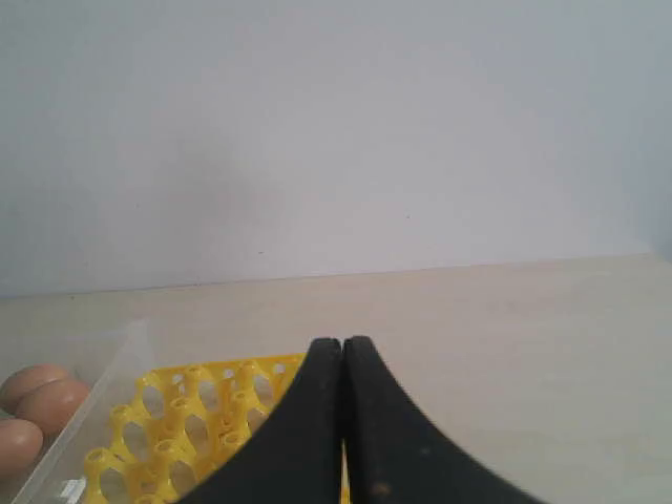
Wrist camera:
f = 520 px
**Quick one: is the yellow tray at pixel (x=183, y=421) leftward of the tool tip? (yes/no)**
Yes.

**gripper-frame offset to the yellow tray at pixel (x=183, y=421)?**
Left: 11.0 cm; down: 18.9 cm; forward: 20.9 cm.

